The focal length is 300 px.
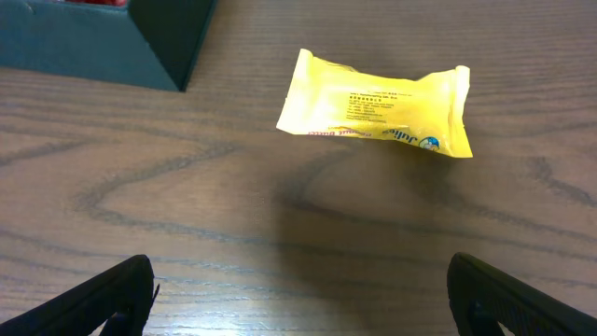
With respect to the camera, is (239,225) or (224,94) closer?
(239,225)

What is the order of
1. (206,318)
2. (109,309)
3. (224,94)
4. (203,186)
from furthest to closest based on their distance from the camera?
(224,94), (203,186), (206,318), (109,309)

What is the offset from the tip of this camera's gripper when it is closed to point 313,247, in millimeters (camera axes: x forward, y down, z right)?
(98, 17, 12)

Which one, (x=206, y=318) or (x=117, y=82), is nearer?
(x=206, y=318)

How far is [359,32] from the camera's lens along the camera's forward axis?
249 mm

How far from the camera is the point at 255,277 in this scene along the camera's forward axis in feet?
0.617

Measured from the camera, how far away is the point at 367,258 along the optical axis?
0.190 metres

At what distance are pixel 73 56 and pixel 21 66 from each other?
6.9 centimetres

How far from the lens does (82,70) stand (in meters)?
0.229

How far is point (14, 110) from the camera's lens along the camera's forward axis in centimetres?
23.1

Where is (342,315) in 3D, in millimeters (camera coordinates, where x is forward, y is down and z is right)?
(180, 88, 28)

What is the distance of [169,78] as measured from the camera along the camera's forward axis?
0.215 meters

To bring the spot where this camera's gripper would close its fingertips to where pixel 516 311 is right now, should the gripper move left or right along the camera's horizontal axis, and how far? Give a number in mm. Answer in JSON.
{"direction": "right", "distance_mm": 47}

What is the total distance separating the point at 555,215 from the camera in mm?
196

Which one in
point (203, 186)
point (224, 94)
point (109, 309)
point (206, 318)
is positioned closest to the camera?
point (109, 309)

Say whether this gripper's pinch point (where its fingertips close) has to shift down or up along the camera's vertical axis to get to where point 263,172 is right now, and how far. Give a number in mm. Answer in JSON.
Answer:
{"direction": "up", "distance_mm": 31}

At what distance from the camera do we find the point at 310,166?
0.693ft

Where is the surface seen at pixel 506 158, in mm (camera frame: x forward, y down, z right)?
(210, -6, 148)

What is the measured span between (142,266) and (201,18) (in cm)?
21.6

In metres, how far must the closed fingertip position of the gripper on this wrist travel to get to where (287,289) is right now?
0.099

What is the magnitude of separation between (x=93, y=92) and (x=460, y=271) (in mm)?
268

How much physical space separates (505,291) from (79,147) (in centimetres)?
25.9

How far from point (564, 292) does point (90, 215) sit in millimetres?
304

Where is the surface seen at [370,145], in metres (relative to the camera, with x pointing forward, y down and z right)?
(0.215, -0.015, 0.053)

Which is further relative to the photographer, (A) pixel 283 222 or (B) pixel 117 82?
(B) pixel 117 82

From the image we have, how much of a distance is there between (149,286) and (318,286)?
0.113 metres

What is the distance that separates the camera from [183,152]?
0.217 m
